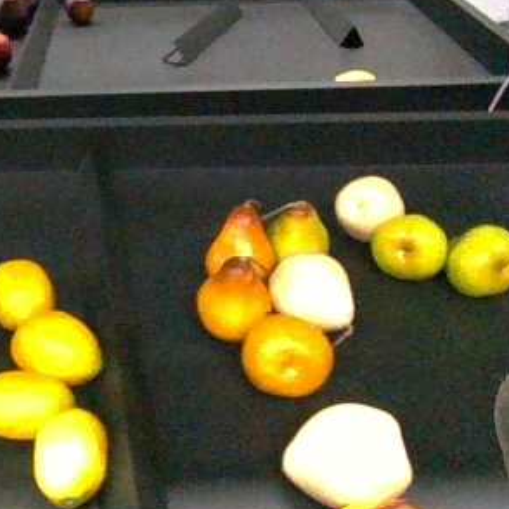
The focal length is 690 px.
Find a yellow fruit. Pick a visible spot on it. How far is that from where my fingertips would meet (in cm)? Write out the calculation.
Where the fingertips would meet: at (210, 392), depth ≈ 10.0 cm
Yellow fruit: at (14, 402), depth ≈ 58.4 cm
Ahead = object depth - fingertip depth = 58.4 - 10.0 = 48.4 cm
Right of the fingertips ≈ -12.8 cm
Down from the fingertips ≈ 11.8 cm
Distance = sqrt(ahead^2 + right^2 + down^2) = sqrt(48.4^2 + (-12.8)^2 + 11.8^2) = 51.4 cm
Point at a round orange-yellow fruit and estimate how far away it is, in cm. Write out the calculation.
Location: (284, 350)
Opposite edges: (242, 345), (333, 367)
Apparent size = sqrt((333 - 242)^2 + (367 - 345)^2) = 94 px
Real size ≈ 8.4 cm
Distance = focal length * real size / apparent size = 690 * 8.4 / 94 = 61.7 cm
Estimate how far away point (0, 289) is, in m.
0.700
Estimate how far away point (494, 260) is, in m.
0.723
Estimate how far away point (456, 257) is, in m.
0.744
